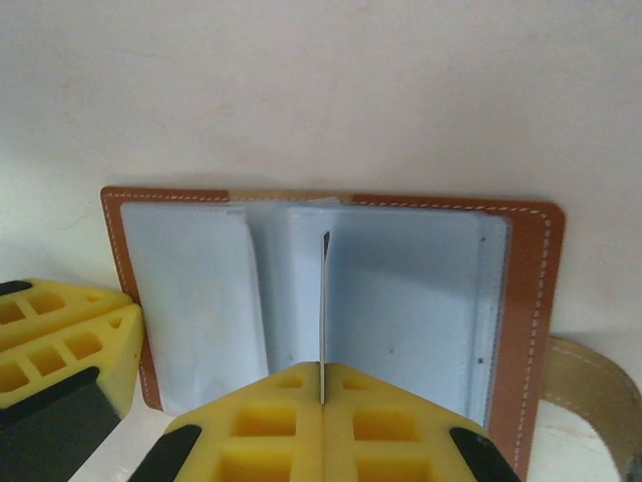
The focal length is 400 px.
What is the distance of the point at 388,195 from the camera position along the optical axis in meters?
0.121

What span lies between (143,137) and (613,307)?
0.530ft

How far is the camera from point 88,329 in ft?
0.457

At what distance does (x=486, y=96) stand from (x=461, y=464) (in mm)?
89

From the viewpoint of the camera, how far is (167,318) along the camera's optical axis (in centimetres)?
16.2

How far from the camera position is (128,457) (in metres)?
0.208

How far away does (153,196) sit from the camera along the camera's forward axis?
0.490 feet

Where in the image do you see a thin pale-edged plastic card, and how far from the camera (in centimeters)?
(323, 291), 12.6 centimeters

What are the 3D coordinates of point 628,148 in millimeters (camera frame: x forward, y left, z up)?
(98, -78, 23)

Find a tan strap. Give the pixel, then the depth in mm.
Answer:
(592,386), 114 mm

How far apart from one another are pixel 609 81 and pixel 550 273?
0.166 ft

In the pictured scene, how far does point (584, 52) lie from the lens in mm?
95

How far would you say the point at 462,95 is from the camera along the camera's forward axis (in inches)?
4.20

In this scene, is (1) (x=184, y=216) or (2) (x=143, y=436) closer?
(1) (x=184, y=216)

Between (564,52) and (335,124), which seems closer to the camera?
(564,52)

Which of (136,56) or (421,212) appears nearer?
(421,212)

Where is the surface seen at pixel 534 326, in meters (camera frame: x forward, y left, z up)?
(0.115, -0.063, -0.025)

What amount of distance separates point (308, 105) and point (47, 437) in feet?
0.425

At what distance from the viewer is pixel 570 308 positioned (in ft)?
0.371
